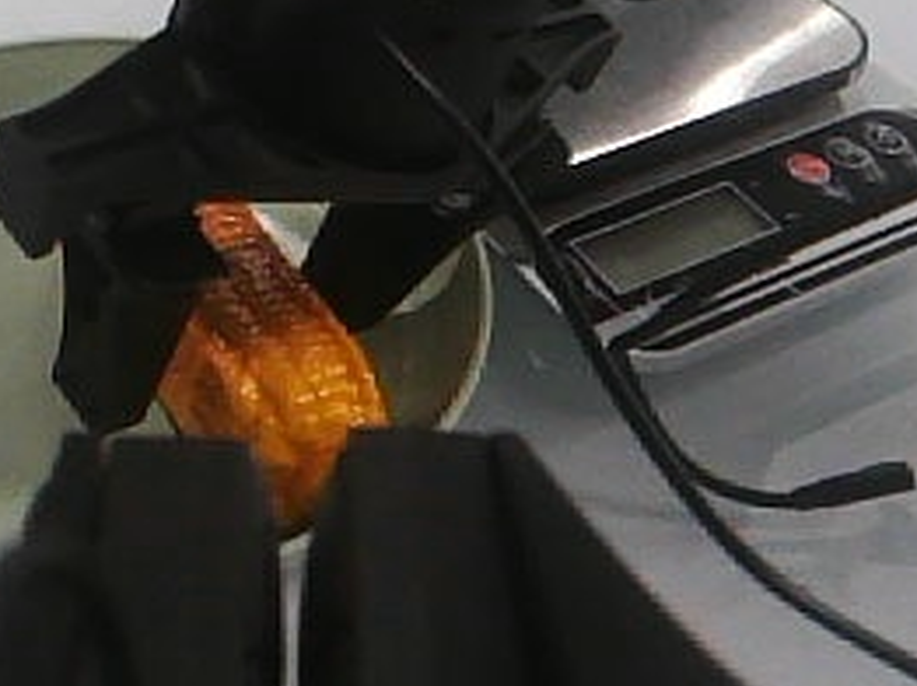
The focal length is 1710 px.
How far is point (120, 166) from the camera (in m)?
0.319
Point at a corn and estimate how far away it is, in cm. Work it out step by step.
Pixel: (271, 376)
Endpoints: (181, 424), (326, 308)
Span in the image = sqrt((326 - 181)^2 + (424 - 308)^2) = 186 px
Physical span: about 4.2 cm
Depth = focal length * physical span / span in the image = 1710 * 4.2 / 186 = 38.6 cm
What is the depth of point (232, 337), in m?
0.382
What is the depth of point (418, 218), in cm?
38.5
